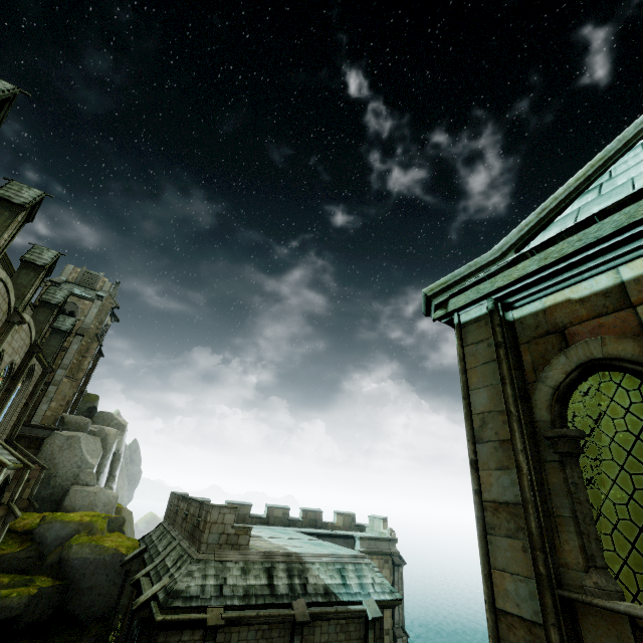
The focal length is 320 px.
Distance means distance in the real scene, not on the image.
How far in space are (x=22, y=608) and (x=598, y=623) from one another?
1071 inches

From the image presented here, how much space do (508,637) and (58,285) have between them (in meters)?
43.6

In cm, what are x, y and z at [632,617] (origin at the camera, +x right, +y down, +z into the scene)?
(221, 210, 228)

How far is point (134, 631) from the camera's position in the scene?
1445cm

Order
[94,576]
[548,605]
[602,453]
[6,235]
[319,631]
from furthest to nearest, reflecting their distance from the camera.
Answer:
[94,576]
[6,235]
[319,631]
[602,453]
[548,605]

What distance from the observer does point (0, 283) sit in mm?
17188

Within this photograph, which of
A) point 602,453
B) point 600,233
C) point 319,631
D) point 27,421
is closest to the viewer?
point 600,233

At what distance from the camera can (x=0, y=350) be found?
18.6m

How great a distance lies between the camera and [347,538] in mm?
28219

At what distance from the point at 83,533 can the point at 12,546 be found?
3977 millimetres

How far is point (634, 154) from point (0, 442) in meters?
32.2

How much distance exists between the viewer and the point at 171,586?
13.3 meters

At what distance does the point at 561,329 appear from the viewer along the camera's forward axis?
338 cm

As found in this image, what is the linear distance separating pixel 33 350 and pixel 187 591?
2124 cm

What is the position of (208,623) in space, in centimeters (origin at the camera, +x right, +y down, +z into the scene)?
(-430, 1149, 1223)

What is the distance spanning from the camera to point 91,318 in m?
34.8

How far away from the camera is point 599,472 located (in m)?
4.19

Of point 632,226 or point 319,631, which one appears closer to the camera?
point 632,226

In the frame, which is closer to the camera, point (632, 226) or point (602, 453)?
point (632, 226)

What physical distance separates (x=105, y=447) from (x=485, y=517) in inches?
1605

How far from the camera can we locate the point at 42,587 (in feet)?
62.2

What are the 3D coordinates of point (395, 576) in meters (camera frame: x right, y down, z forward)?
(6.45, 22.26, 28.09)

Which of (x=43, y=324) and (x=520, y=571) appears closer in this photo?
(x=520, y=571)
